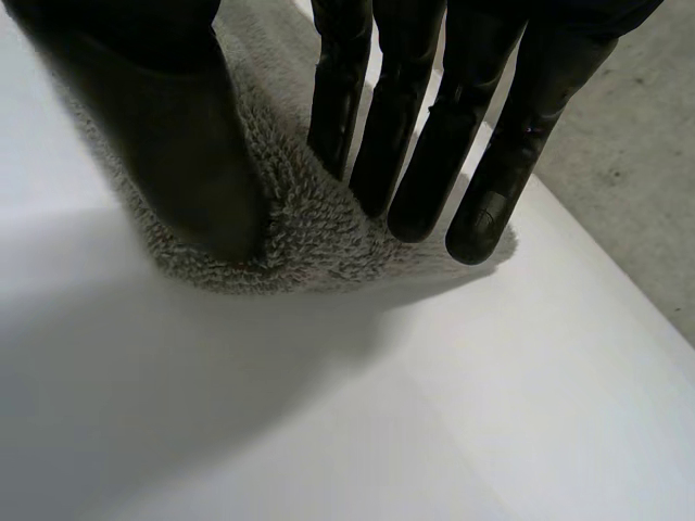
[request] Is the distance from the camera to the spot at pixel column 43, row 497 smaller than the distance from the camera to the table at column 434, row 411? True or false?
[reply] true
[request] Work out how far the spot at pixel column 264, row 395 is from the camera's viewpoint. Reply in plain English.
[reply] Roughly 0.190 m from the viewpoint.
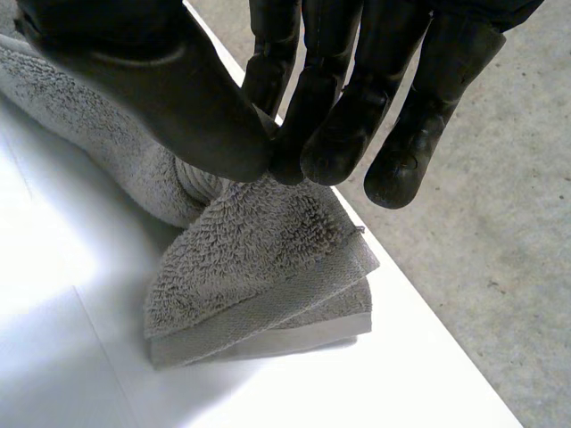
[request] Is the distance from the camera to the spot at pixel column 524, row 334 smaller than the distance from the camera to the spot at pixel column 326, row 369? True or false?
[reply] false
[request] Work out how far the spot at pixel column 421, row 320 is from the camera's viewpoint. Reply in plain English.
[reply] Roughly 0.557 m from the viewpoint.
